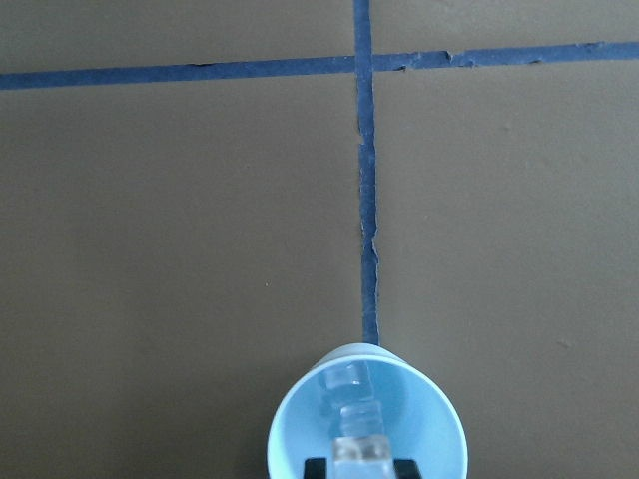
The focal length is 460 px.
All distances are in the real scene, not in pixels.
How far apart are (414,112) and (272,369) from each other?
0.554ft

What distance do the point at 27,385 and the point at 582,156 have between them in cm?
34.7

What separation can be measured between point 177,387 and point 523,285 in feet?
0.68

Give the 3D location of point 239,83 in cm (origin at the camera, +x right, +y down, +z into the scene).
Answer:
(-4.8, -9.1, 27.1)

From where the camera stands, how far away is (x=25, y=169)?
0.28 metres

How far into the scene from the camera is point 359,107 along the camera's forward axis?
0.876 ft

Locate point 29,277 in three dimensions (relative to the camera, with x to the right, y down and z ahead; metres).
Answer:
(-0.173, 0.024, 0.274)

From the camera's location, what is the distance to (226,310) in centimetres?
26.7

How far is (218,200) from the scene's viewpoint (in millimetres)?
269

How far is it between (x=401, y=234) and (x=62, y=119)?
213 millimetres

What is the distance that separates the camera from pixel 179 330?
268mm

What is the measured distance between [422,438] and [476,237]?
0.11 metres

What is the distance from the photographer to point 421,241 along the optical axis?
0.862 feet

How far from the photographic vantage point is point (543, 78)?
262 millimetres

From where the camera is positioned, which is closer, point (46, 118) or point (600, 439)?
point (600, 439)

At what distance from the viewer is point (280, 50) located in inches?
10.65

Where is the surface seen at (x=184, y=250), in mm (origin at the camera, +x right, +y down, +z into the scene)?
(-80, 8, 269)

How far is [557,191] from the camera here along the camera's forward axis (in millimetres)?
260

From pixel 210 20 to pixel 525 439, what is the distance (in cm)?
30.1
